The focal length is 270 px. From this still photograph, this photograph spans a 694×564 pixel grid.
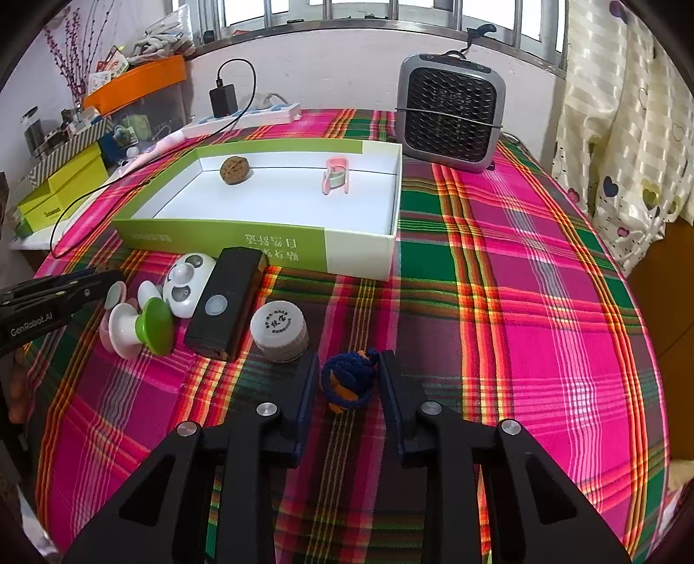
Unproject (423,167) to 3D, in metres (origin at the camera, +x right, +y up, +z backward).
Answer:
(0.086, 0.136, -0.263)

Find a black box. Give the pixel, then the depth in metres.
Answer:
[228,304], 0.126 metres

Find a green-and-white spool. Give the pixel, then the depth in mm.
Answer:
[148,326], 110 mm

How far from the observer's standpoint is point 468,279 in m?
0.162

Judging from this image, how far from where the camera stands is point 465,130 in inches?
8.78

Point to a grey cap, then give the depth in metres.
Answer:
(280, 332), 0.120 metres

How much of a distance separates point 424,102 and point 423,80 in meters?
0.026

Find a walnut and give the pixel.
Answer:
(235, 170)

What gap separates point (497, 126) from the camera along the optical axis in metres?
0.208

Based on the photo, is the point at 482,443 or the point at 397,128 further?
the point at 397,128

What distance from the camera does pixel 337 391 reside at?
110mm

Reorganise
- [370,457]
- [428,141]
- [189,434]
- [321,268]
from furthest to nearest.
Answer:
1. [428,141]
2. [321,268]
3. [370,457]
4. [189,434]

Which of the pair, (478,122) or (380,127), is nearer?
(478,122)

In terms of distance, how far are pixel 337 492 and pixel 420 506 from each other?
3.6 cm

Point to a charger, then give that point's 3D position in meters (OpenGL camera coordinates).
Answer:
(224,102), at (-0.233, 0.362, -0.380)

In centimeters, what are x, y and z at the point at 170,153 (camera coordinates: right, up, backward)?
(-31.6, 24.8, -35.8)

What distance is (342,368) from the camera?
0.110 m

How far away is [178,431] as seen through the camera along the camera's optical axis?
0.199 ft

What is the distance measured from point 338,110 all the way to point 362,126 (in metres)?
0.137

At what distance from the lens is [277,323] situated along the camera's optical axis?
12.3 centimetres

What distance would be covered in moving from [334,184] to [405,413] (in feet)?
0.656

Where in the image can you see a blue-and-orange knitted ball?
[347, 382]

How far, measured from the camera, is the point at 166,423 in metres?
0.103
